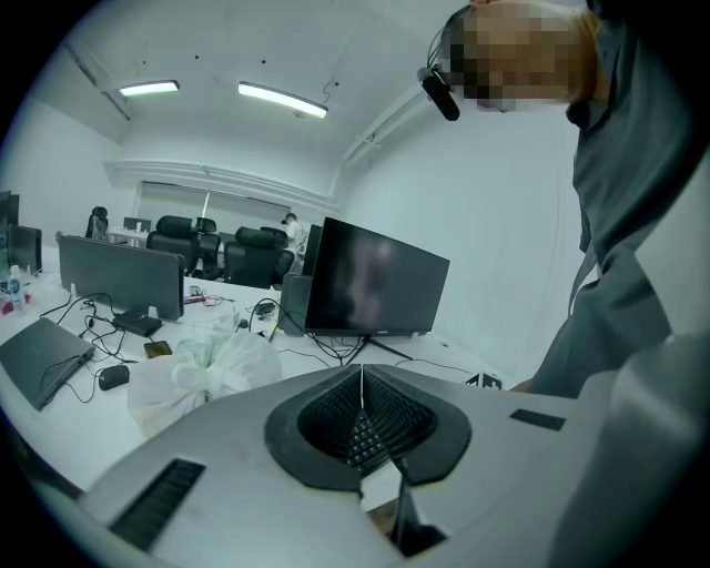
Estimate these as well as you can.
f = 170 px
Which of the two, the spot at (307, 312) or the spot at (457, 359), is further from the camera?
The spot at (457, 359).
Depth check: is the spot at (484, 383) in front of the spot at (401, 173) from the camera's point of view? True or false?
True.
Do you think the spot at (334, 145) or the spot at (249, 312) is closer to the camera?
The spot at (249, 312).
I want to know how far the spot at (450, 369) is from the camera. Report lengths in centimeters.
65.5cm.
